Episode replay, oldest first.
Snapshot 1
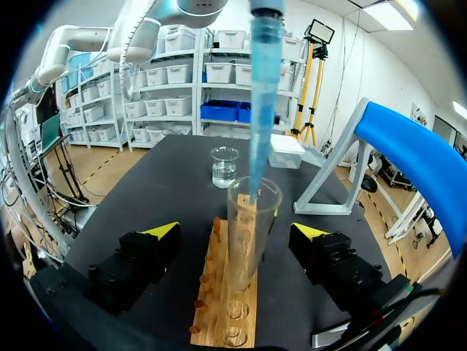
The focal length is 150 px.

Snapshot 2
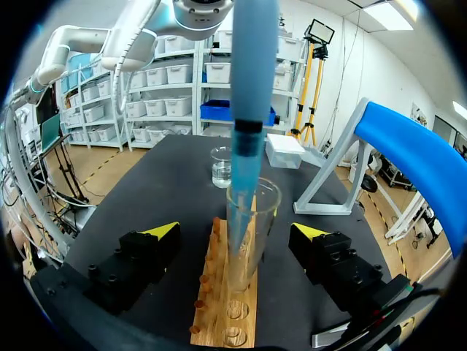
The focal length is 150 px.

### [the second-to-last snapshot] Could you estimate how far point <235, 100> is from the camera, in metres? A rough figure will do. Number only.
2.1

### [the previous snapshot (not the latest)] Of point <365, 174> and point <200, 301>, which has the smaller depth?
point <200, 301>

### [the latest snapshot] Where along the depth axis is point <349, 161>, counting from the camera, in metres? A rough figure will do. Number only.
2.3

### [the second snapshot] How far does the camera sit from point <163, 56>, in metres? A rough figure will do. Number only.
1.3

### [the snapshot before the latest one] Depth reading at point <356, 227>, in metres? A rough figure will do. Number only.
0.3

